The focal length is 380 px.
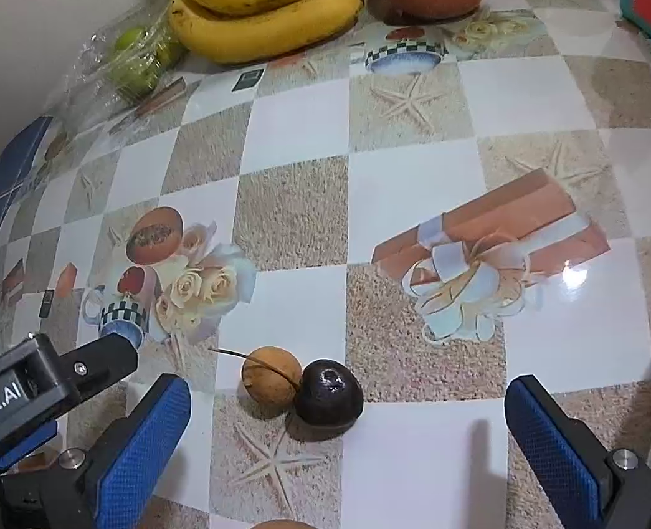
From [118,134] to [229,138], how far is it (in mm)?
150

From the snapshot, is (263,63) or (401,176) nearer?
(401,176)

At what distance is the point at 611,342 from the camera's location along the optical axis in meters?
0.118

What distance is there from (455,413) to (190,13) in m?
0.332

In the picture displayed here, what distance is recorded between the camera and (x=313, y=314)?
0.558 feet

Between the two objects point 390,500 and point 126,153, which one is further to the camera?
point 126,153

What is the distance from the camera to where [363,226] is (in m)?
0.177

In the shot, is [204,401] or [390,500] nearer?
[390,500]

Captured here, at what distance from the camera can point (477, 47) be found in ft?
0.635

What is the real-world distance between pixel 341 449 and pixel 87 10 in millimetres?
529

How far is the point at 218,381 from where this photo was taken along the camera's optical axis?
175 mm

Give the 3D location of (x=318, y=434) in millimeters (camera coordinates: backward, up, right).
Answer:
(-149, -71, -4)

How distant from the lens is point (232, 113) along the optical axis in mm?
241

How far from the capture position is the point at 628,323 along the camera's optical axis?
0.385 ft

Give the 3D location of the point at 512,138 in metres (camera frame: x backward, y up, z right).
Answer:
(-0.164, 0.062, 0.091)

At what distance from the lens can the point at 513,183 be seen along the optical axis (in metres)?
0.157

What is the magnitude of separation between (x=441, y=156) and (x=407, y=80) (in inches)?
2.38

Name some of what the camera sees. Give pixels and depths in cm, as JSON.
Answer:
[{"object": "dark plum", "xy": [329, 399], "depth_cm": 13.5}, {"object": "stem", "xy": [253, 359], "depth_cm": 14.2}]
